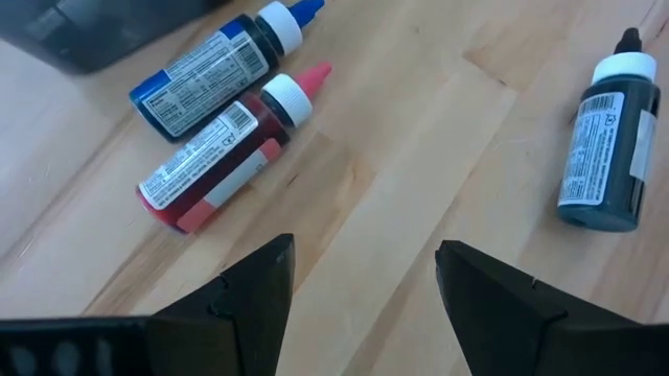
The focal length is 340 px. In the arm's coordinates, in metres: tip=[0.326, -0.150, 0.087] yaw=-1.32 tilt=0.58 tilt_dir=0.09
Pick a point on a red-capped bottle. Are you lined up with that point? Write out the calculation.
Red-capped bottle: at (240, 142)
Going straight down, the gripper lands at: (341, 258)
Gap right in the picture ≈ -0.052 m
Gap up in the picture ≈ 0.055 m
Picture right, in the arm's axes = (cos(yaw), sin(yaw)) = (cos(-1.32), sin(-1.32)) = (0.248, -0.969)
Picture up, in the arm's axes = (-sin(yaw), cos(yaw)) = (0.969, 0.248)
Move = gap right × picture right + gap up × picture up = -0.052 × (0.248, -0.969) + 0.055 × (0.969, 0.248) = (0.040, 0.064) m
New position = tip + move = (0.326, -0.150) + (0.040, 0.064) = (0.366, -0.086) m
Distance to move = √(0.040² + 0.064²) = 0.075 m
Lined up (within 0.02 m)? 0.075 ≥ 0.02, so no
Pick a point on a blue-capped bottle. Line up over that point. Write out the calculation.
Blue-capped bottle: at (180, 98)
Going straight down, the gripper lands at: (341, 258)
Gap right in the picture ≈ -0.085 m
Gap up in the picture ≈ 0.079 m
Picture right, in the arm's axes = (cos(yaw), sin(yaw)) = (cos(-1.32), sin(-1.32)) = (0.248, -0.969)
Picture up, in the arm's axes = (-sin(yaw), cos(yaw)) = (0.969, 0.248)
Move = gap right × picture right + gap up × picture up = -0.085 × (0.248, -0.969) + 0.079 × (0.969, 0.248) = (0.055, 0.102) m
New position = tip + move = (0.326, -0.150) + (0.055, 0.102) = (0.381, -0.048) m
Distance to move = √(0.055² + 0.102²) = 0.116 m
Lined up before moving (within 0.02 m)? 0.116 ≥ 0.02, so no
